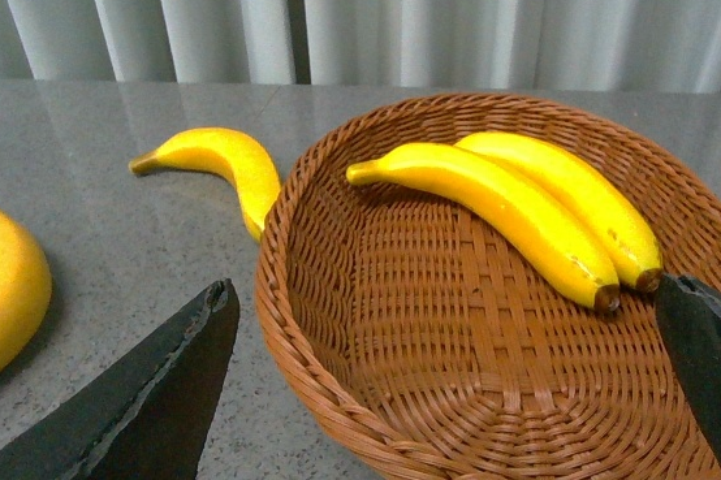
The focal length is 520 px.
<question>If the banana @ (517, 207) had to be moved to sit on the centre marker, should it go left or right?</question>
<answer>left</answer>
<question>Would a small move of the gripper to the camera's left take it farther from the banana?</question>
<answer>yes</answer>
